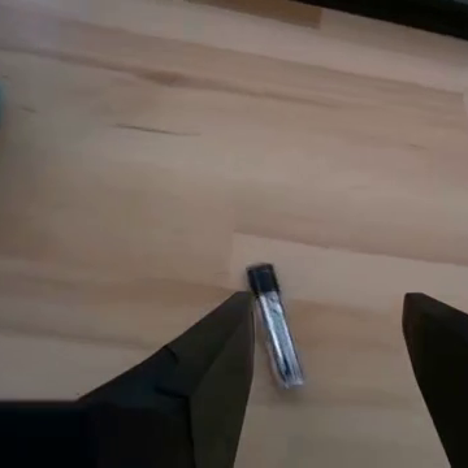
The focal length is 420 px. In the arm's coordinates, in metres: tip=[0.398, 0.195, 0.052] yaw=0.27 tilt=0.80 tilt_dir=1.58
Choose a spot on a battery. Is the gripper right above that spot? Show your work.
Battery: at (273, 324)
Where the gripper would land: (287, 340)
Gap right in the picture ≈ -0.005 m
Gap up in the picture ≈ 0.005 m
Picture right, in the arm's axes = (cos(yaw), sin(yaw)) = (cos(0.27), sin(0.27)) = (0.964, 0.267)
Picture up, in the arm's axes = (-sin(yaw), cos(yaw)) = (-0.267, 0.964)
Move = gap right × picture right + gap up × picture up = -0.005 × (0.964, 0.267) + 0.005 × (-0.267, 0.964) = (-0.006, 0.003) m
Goal = tip + move = (0.398, 0.195) + (-0.006, 0.003) = (0.392, 0.198) m
Length of the move = √((-0.006)² + 0.003²) = 0.007 m
Lined up (within 0.02 m)? 0.007 < 0.02, so yes
